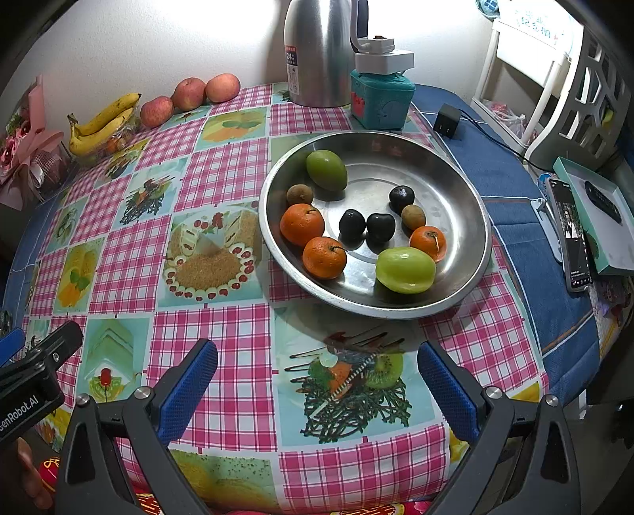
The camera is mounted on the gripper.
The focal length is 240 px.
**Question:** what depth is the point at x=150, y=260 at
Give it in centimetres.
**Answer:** 23.2

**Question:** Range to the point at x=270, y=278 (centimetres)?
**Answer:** 21.9

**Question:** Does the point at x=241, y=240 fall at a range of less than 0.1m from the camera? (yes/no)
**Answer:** No.

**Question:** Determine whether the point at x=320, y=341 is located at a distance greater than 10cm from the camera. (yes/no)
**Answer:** Yes.

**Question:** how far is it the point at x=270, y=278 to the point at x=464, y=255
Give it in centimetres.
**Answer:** 19.1

